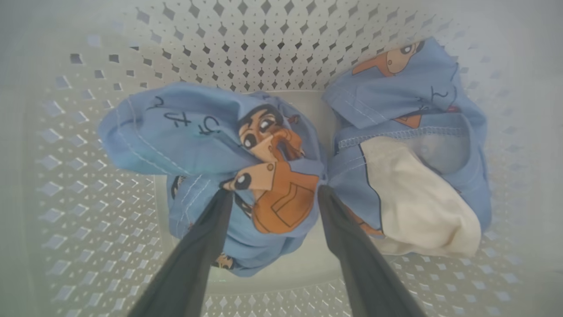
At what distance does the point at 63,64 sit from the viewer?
9.0cm

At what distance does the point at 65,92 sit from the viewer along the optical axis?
0.095 meters

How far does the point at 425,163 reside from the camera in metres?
0.135

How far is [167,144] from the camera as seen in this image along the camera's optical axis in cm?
9.3

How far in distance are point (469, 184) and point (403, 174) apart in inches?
1.41

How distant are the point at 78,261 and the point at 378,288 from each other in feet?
0.444

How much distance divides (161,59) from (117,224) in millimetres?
102

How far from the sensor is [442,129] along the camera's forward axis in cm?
13.8

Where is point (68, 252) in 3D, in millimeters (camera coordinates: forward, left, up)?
(98, 102, -39)

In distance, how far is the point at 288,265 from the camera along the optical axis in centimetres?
20.6

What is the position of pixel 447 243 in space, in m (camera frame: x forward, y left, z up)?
(0.149, -0.116, -0.051)

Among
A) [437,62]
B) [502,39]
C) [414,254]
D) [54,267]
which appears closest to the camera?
[54,267]

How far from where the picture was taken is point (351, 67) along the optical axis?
172 millimetres

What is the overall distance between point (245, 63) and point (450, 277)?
22.6cm

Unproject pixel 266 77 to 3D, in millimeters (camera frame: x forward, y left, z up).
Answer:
(171, 13, 74)

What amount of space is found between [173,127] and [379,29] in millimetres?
139

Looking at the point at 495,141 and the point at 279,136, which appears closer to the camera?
the point at 279,136

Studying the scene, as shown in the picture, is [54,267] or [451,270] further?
[451,270]

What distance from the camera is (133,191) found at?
13.9cm

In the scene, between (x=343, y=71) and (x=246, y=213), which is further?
(x=343, y=71)

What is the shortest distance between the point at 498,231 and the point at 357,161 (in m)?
0.111

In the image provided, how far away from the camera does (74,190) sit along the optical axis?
0.103 m

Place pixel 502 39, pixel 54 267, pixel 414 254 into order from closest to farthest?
1. pixel 54 267
2. pixel 502 39
3. pixel 414 254
